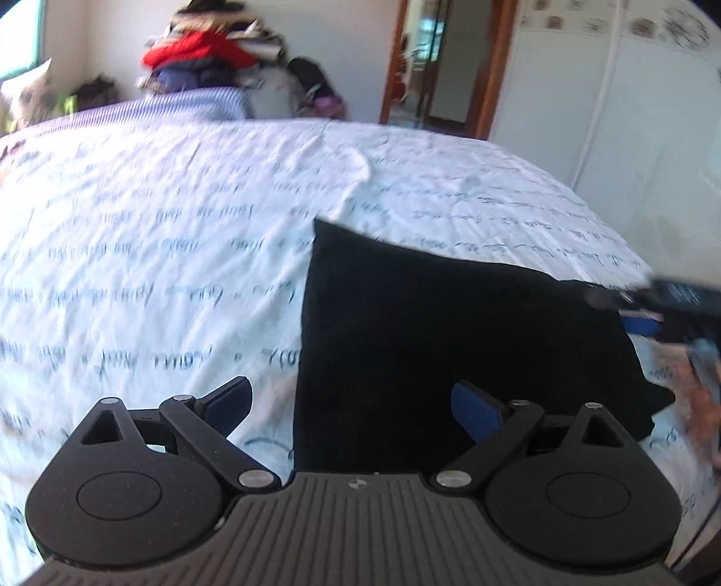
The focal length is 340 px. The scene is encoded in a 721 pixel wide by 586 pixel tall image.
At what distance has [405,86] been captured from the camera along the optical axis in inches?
155.04

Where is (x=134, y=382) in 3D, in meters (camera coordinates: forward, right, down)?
(0.173, -0.139, 0.051)

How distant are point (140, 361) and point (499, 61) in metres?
1.79

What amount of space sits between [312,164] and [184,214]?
21.6cm

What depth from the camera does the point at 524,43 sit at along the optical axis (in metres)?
1.03

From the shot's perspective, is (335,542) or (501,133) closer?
(335,542)

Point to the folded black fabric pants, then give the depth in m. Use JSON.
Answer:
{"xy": [432, 342], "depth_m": 0.207}

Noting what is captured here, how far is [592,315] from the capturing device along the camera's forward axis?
0.774 ft

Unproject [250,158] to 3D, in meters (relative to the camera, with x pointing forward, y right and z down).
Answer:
(0.465, -0.162, -0.219)

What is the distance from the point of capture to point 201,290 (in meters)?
0.24

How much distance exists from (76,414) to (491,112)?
1.83 m

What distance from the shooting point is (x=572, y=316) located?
233mm

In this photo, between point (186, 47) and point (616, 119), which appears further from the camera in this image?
point (186, 47)

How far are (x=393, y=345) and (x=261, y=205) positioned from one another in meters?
0.24

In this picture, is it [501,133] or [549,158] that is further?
[501,133]

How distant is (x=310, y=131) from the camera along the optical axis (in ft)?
2.02

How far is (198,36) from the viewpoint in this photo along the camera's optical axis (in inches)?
49.40

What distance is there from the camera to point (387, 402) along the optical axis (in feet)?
0.56
